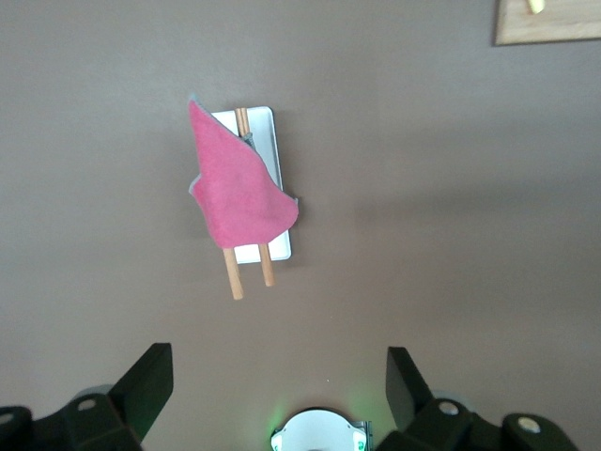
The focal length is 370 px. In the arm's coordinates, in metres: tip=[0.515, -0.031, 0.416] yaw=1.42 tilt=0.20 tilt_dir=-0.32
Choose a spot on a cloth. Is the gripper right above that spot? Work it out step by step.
Cloth: at (245, 207)
Spot straight below the gripper: (305, 192)
Offset right in the image ~ -0.073 m
Offset up in the image ~ 0.005 m, ignoring height (the point only appears below the landing spot because of the viewpoint)
Image right, in the arm's axes = (cos(yaw), sin(yaw)) = (cos(1.42), sin(1.42)) = (0.150, 0.989)
Image up, in the arm's axes = (-sin(yaw), cos(yaw)) = (-0.989, 0.150)
Move = offset right * image right + offset up * image up = -0.073 * (0.150, 0.989) + 0.005 * (-0.989, 0.150) = (-0.016, -0.071) m
Target = tip + move = (0.515, -0.031) + (-0.016, -0.071) = (0.499, -0.102) m
Distance to move = sqrt((-0.016)**2 + (-0.071)**2) = 0.073 m
Lined up (within 0.02 m)? 0.073 >= 0.02, so no
